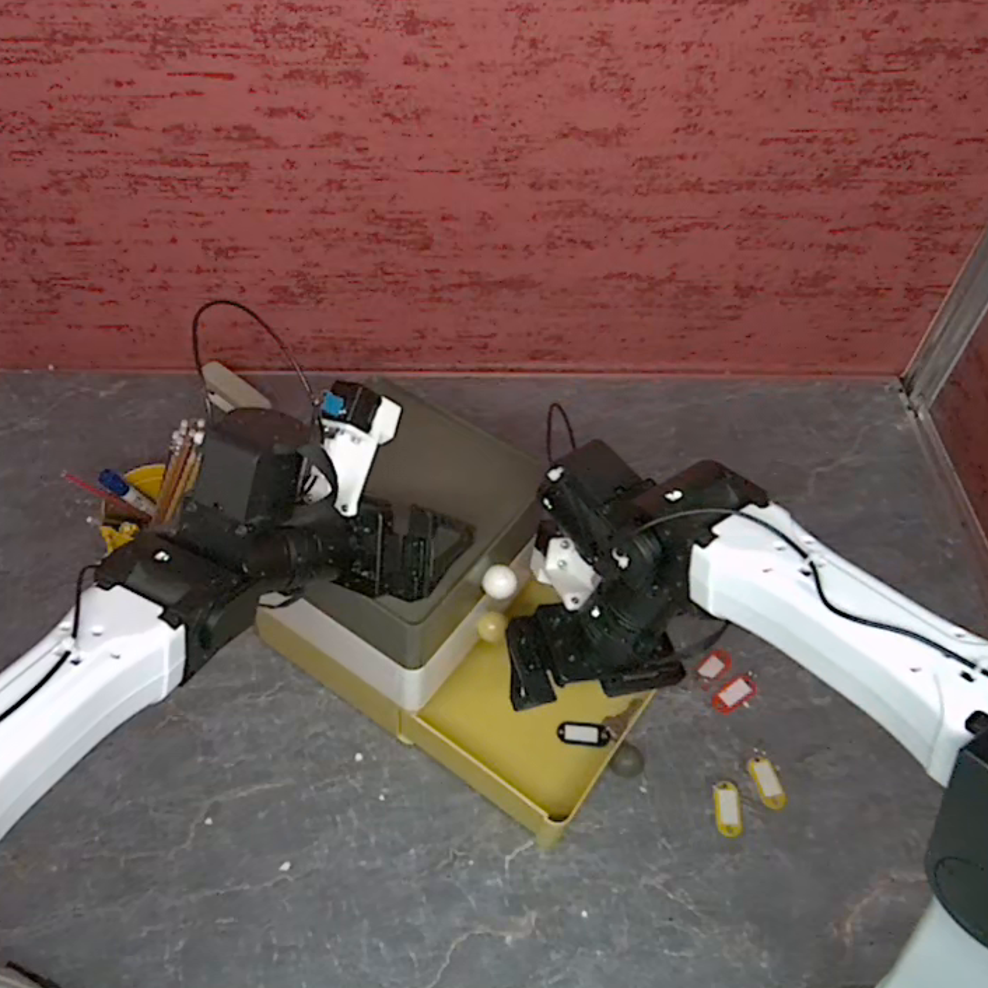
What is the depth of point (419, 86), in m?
0.976
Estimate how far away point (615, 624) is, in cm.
71.5
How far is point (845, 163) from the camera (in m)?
1.040
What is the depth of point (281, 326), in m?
1.221
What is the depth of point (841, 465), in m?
1.154
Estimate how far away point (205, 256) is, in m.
1.137
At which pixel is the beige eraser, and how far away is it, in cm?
(219, 384), 118.4 cm
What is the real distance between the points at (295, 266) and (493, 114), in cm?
28.3
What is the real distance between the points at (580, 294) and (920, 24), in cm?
41.7
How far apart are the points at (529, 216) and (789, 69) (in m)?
0.285
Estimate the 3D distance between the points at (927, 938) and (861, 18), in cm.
77.3
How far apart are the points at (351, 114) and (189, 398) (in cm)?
39.4
